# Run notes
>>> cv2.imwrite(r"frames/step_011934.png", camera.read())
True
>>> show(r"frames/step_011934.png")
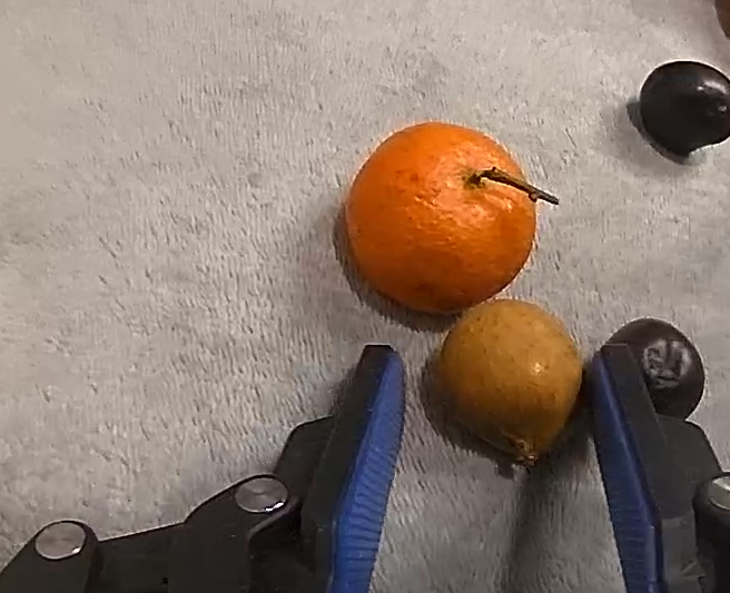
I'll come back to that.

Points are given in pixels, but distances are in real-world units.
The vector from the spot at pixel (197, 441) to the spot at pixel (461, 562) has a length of 2in.
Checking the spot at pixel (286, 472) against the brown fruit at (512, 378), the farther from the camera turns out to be the brown fruit at (512, 378).
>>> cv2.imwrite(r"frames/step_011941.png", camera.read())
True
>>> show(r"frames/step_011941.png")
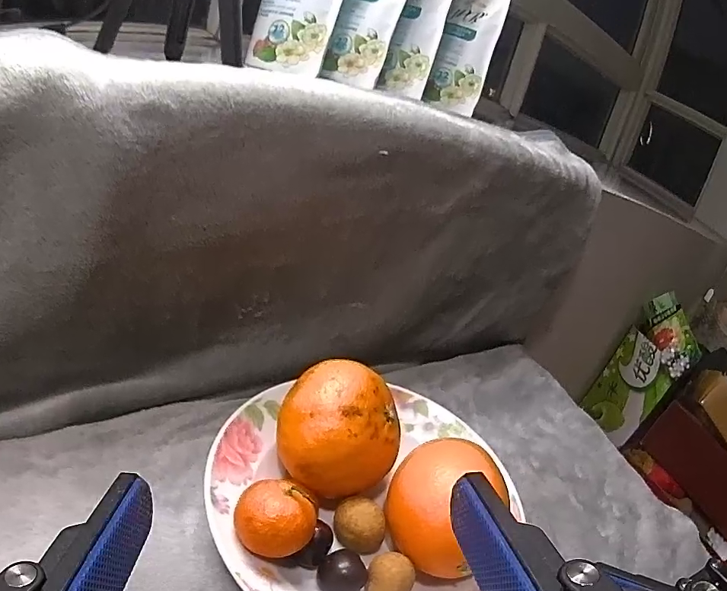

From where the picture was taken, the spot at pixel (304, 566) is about 8in away.
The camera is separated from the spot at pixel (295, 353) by 12in.
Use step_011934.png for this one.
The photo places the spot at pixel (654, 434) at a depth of 4in.
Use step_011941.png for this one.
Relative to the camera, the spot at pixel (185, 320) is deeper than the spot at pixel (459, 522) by 6in.
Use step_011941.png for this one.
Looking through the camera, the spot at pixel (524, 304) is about 17in away.
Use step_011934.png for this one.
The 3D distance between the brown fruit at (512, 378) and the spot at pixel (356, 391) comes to 1in.
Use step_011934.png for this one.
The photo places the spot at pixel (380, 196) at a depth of 5in.
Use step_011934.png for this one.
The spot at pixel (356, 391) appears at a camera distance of 4in.
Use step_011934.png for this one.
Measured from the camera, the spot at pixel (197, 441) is 5in away.
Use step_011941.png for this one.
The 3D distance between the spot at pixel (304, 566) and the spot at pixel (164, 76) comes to 10in.
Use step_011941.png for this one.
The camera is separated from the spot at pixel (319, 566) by 8in.
